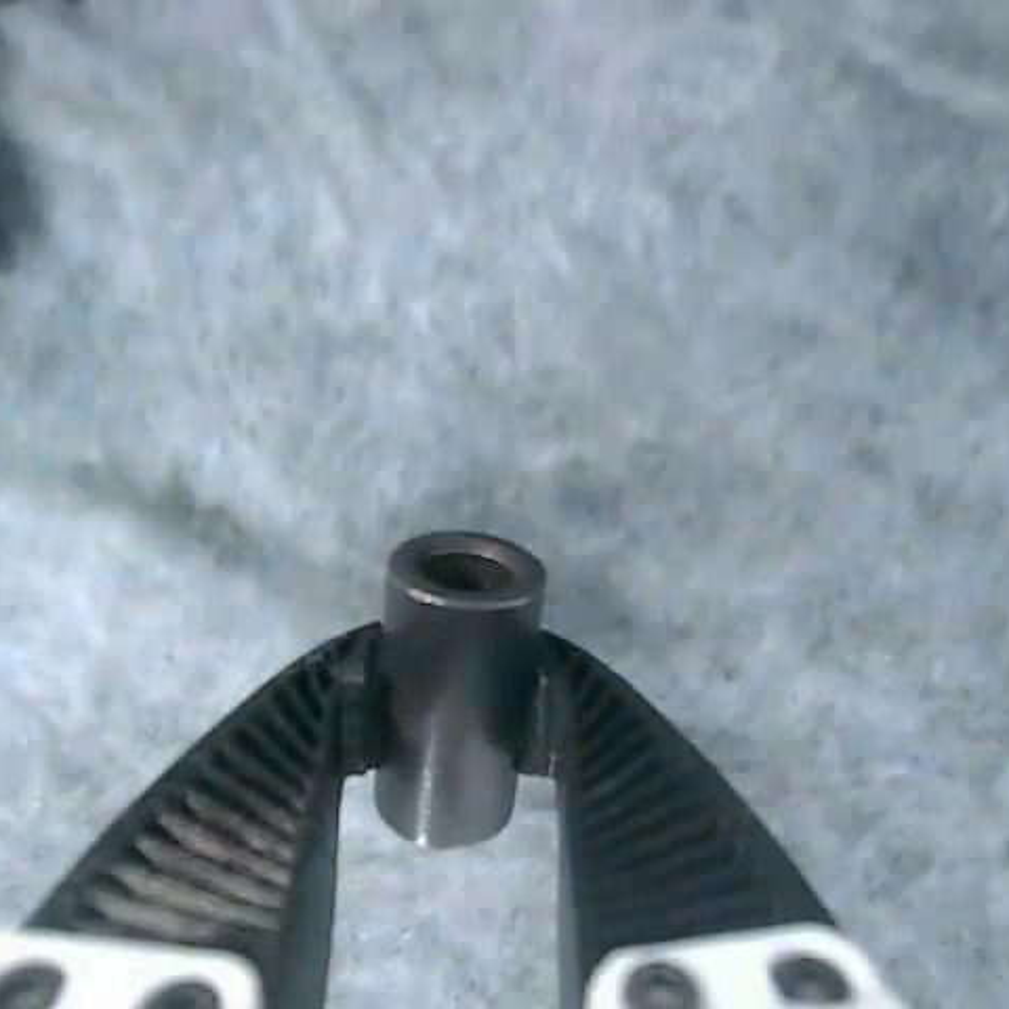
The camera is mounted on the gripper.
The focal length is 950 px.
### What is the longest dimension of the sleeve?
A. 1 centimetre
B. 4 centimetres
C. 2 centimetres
B

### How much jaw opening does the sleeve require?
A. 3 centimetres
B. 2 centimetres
B

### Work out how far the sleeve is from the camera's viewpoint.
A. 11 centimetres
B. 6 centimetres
A

